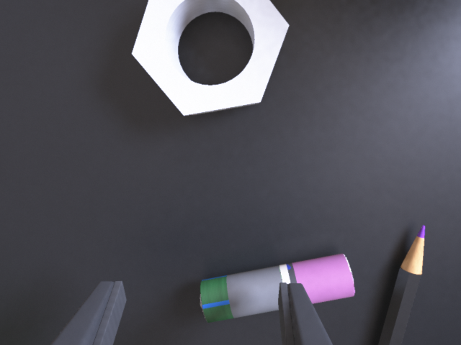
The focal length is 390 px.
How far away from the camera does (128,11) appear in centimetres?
12.7

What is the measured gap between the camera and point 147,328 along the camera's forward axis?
0.143 metres

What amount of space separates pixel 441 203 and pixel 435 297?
35 mm

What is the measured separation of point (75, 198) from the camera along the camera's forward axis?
0.137 m

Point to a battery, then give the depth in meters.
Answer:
(265, 287), 0.125 meters

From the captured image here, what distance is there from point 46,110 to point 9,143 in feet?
0.058

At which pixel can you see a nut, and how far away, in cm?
(164,51), 10.8 cm

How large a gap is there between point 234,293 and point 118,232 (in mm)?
47

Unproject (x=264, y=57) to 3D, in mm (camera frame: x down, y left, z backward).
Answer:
(-32, -9, -107)

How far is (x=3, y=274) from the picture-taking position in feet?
0.467

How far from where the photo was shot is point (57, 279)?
0.142 metres

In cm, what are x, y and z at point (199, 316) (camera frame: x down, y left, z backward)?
(5.3, 1.1, -14.2)

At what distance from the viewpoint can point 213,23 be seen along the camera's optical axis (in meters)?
0.126

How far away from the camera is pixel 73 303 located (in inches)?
5.63

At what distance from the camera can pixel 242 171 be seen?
0.437ft

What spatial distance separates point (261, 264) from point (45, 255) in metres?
0.078
